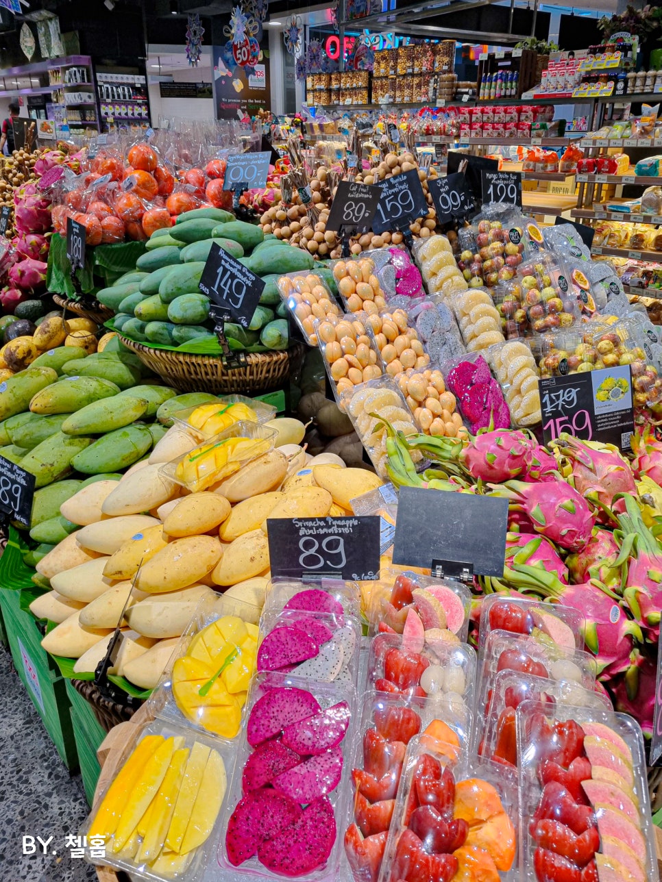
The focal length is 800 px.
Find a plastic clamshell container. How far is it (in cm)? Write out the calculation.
Location: (202, 658)
Opposite edges: (179, 723), (230, 598)
Apparent size = sqrt((230 - 179)**2 + (723 - 598)**2) = 135 px
Actual size ~ 16.9 cm
Distance = focal length * actual size / apparent size = 800 * 16.9 / 135 = 100.1 cm
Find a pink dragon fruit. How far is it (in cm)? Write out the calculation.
Location: (552, 511)
Opposite edges: (491, 484), (590, 533)
Apparent size = sqrt((590 - 491)**2 + (533 - 484)**2) = 110 px
Actual size ~ 15.3 cm
Distance = focal length * actual size / apparent size = 800 * 15.3 / 110 = 111.3 cm
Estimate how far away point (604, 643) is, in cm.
96.9
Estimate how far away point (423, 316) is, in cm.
163.8
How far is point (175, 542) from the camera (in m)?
1.157
